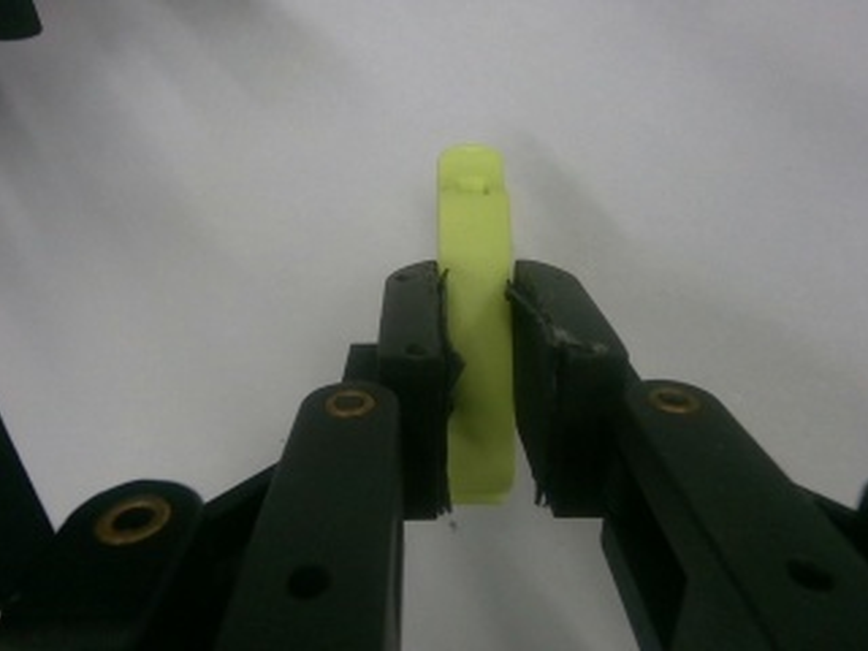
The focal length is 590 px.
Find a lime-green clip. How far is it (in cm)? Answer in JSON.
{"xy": [476, 242], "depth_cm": 9.6}
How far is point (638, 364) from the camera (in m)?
0.120
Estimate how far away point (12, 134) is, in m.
0.200
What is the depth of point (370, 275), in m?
0.145
